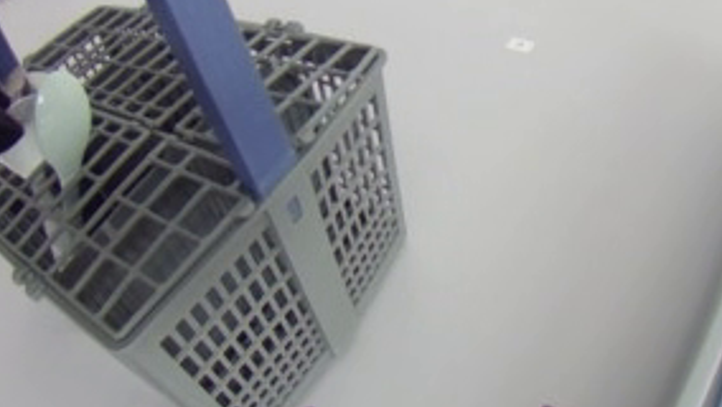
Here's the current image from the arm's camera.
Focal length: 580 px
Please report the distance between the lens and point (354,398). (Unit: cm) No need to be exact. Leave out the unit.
26

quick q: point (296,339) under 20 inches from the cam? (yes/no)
yes

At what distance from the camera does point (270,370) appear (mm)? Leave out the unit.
221

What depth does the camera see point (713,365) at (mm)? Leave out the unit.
185

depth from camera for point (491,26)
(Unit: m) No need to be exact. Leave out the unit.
0.44

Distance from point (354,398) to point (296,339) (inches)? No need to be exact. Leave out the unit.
2

